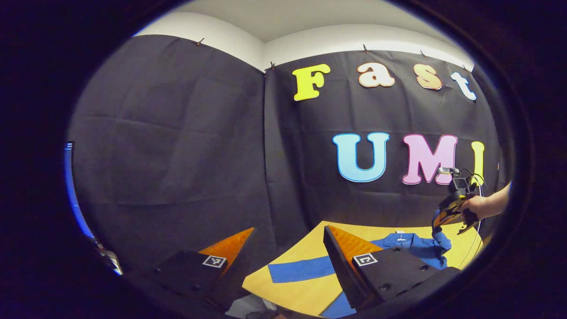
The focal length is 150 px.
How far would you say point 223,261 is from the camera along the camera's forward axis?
65 millimetres

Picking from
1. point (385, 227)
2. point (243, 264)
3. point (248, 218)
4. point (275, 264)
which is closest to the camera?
point (243, 264)

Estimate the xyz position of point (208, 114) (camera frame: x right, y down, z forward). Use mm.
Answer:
(-439, -305, 770)

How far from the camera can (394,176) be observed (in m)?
0.66

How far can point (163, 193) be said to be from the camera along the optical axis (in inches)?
20.25

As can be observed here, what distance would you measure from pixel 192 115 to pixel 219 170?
38.9 centimetres

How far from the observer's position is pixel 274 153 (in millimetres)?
1090

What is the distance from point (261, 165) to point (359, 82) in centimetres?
93.5

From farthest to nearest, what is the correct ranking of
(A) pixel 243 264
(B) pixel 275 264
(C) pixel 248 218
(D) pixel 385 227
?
(C) pixel 248 218, (D) pixel 385 227, (B) pixel 275 264, (A) pixel 243 264

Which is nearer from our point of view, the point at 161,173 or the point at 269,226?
the point at 161,173

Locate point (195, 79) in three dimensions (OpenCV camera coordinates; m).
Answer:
(-0.547, -0.572, 0.685)

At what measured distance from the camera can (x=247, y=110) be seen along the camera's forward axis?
102.3cm

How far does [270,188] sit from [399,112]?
102.3 centimetres

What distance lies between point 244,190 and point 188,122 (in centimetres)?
56.7

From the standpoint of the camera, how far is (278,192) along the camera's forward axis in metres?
1.06

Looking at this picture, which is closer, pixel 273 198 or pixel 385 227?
pixel 385 227

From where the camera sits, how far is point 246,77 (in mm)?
1041

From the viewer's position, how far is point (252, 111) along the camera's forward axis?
1052 millimetres

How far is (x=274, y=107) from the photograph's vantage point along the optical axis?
3.669ft

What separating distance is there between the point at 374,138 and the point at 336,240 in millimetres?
809

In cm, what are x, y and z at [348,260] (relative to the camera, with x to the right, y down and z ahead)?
(4.2, 7.3, 6.9)

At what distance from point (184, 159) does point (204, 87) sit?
1.725 feet

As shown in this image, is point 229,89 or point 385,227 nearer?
point 385,227
